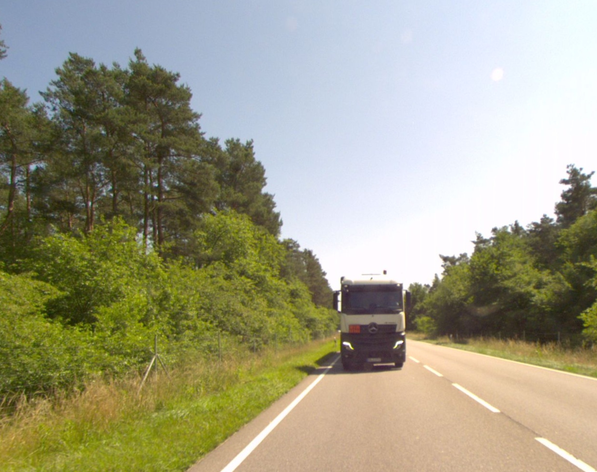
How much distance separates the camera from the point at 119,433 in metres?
7.45

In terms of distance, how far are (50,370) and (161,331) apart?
5.93 metres

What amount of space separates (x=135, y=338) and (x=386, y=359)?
9043mm

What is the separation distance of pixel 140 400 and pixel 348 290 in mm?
9549

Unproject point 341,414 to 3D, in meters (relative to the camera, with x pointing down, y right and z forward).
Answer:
(3.46, 0.82, 8.03)

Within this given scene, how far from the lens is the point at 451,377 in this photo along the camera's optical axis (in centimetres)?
1273

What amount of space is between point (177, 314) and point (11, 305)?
29.8ft

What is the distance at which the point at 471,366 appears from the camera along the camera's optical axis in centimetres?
1607

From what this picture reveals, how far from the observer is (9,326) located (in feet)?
37.6

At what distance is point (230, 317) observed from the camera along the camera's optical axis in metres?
27.3

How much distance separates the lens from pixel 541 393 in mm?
9046

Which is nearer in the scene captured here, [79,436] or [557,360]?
[79,436]

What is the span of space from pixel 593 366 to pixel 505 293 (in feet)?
83.5

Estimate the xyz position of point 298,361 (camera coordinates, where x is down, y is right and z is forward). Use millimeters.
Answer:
(6110, -8, 20924)

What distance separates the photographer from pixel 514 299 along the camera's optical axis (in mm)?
40498

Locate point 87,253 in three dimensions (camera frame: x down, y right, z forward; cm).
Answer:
(109, -964, 2269)

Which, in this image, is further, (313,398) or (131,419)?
(313,398)

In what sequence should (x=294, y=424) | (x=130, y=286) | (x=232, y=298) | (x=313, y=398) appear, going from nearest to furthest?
(x=294, y=424)
(x=313, y=398)
(x=130, y=286)
(x=232, y=298)

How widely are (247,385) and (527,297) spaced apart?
28395 mm

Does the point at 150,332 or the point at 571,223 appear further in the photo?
the point at 571,223

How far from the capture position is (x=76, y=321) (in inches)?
962

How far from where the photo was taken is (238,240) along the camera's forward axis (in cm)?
3130

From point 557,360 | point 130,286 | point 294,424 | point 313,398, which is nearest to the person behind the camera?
point 294,424
